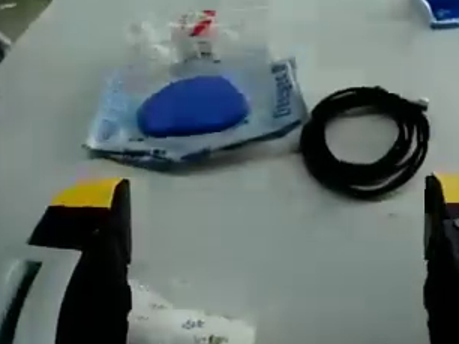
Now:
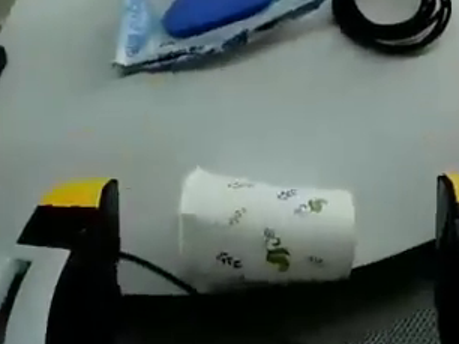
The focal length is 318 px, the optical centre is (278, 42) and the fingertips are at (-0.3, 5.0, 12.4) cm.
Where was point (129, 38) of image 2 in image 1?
[103, 122]
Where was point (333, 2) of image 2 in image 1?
[302, 132]
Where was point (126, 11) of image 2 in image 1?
[105, 94]
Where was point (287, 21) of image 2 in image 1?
[252, 145]
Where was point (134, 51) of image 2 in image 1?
[104, 137]
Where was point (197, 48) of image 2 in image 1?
[160, 152]
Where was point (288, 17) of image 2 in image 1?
[253, 141]
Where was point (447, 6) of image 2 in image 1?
[423, 149]
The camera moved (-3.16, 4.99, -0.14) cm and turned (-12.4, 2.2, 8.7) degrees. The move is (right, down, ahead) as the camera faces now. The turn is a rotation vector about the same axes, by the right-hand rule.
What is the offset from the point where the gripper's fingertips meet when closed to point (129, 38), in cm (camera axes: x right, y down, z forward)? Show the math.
Match in image 1: (103, 122)
Lens distortion: too large to triangulate
Depth by eye ~ 28.1 cm
Right of the camera ~ -14.2 cm
Down from the camera ~ -0.4 cm
Offset = (right, down, depth) - fingertips = (-14.2, -0.4, 28.1) - (-0.3, 5.0, 12.4) = (-13.9, -5.4, 15.7) cm
Would the fingertips close on that exact spot? no
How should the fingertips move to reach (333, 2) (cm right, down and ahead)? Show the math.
Match in image 1: (302, 132)
Lens distortion: small
Without the rotation = (302, 132) rotated by (12.4, -2.2, -8.7) degrees = (297, 57)
Parallax in y = 57 - 2 = 55 px
Pixels from centre = 57 - 42 = 15 px
Depth = (focal length * move down - pixels from centre * move ahead) / parallax = (318 * 4.99 - 15 * (-0.14)) / 55 = (1586.82 - (-2.1)) / 55 = 1588.92 / 55 = 28.9 cm
Right of the camera = (x - centre x) * depth / focal length = (333 - 278) * 28.9 / 318 = 5.0 cm
Down from the camera = (y - centre y) * depth / focal length = (2 - 42) * 28.9 / 318 = -3.6 cm
Offset = (right, down, depth) - fingertips = (5.0, -3.6, 28.9) - (-0.3, 5.0, 12.4) = (5.3, -8.6, 16.5) cm
Would the fingertips close on that exact spot? no
